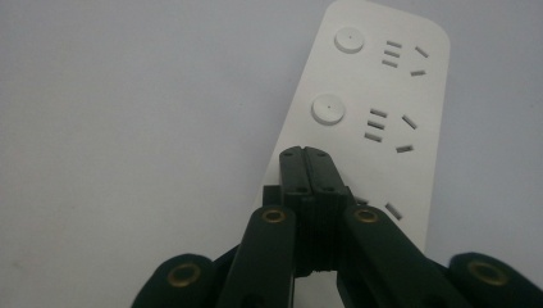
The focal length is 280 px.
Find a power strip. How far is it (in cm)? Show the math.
Location: (384, 96)
Opposite edges: (297, 86), (438, 140)
Span in pixels = √((438 - 297)² + (140 - 86)²) = 151 px
Real span ≈ 6.7 cm
Distance from the camera = focal length · real span / span in pixels = 280 · 6.7 / 151 = 12.4 cm
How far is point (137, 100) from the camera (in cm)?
15.7
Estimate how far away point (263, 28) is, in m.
0.182
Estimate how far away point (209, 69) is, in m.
0.167
